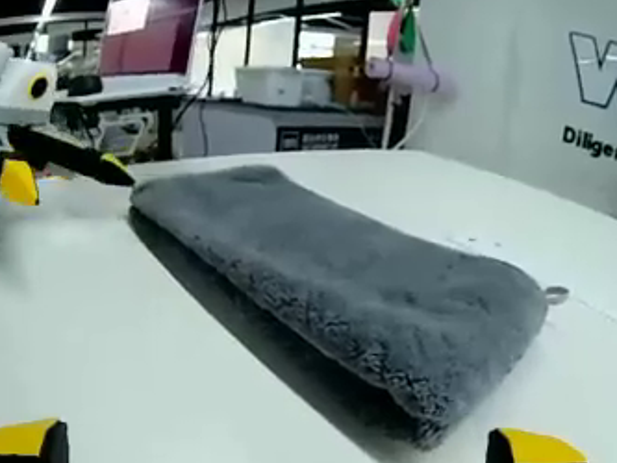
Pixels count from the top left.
- the surface at (341, 50) depth: 3.9 m
- the surface at (36, 136) depth from viewpoint: 0.3 m
- the monitor at (151, 28) distance from lens: 0.7 m
- viewer distance to the surface at (414, 225): 0.5 m
- sensor-to-surface at (469, 150) distance: 2.5 m
